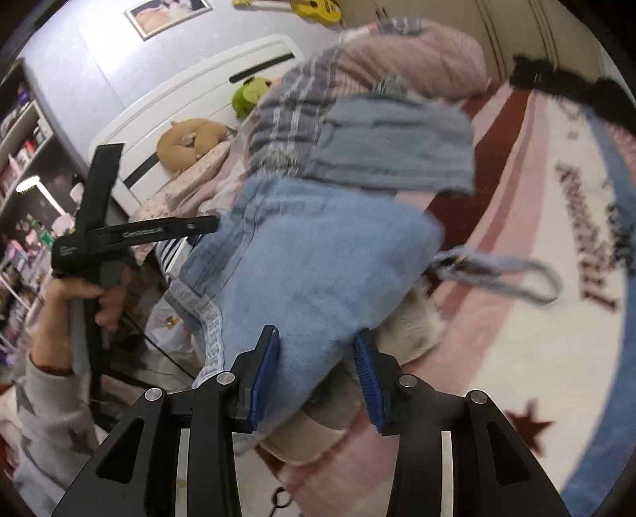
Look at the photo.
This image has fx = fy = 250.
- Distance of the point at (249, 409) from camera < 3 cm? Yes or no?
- no
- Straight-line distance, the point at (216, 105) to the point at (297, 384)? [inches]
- I get 57.8 in.
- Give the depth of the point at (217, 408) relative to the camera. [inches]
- 2.3 in, roughly.
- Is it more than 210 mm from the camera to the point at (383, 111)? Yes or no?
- yes
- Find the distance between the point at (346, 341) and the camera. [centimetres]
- It's roughly 10.1 cm from the lens.
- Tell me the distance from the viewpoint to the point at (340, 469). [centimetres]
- Approximately 15.3 cm.
